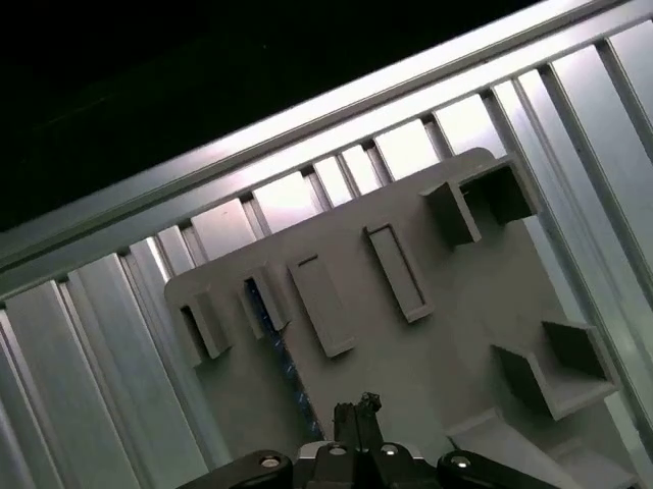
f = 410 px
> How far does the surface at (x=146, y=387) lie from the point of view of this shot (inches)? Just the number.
9.1
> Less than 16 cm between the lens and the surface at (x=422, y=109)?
No
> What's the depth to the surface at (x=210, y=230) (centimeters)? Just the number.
23.7
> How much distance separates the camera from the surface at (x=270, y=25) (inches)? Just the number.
38.8
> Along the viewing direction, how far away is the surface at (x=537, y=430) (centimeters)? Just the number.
23.0
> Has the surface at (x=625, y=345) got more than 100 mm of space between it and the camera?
Yes
